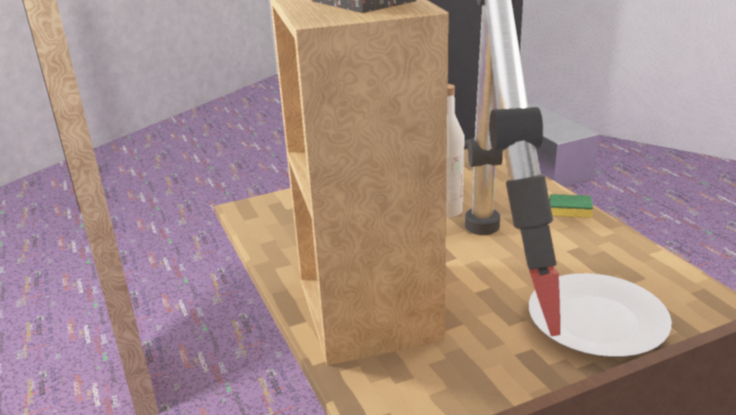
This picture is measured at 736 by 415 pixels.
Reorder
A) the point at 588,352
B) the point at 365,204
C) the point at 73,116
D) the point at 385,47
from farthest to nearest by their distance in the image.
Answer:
the point at 73,116 → the point at 588,352 → the point at 365,204 → the point at 385,47

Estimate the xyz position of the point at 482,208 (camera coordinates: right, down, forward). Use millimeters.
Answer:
(249, 2, 1511)

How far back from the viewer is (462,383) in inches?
44.17

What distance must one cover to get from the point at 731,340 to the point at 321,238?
0.631 metres

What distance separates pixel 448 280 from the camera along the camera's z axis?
138.2 centimetres

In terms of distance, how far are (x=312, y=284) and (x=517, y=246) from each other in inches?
17.65

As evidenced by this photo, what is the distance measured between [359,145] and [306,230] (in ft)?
1.199

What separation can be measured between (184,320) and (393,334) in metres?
1.758

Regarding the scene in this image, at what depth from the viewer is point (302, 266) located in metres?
1.365

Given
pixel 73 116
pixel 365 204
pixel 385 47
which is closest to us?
pixel 385 47

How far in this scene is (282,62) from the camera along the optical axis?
3.849 feet

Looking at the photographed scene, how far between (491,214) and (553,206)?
0.158m

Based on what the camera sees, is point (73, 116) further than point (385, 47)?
Yes

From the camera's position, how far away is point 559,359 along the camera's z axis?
45.76 inches

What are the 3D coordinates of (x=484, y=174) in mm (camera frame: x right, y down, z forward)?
(246, -71, 1472)

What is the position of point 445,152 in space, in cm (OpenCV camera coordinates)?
(11.7, -8.2, 104.9)

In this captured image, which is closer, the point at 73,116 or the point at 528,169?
the point at 528,169

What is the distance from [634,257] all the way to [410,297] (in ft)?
1.802

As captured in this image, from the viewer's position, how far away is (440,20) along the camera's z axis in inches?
37.54

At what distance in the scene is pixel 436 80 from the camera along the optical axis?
992 millimetres

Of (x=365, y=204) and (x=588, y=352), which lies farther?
(x=588, y=352)

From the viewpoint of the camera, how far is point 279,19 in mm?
1140

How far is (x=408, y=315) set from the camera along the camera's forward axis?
3.842ft
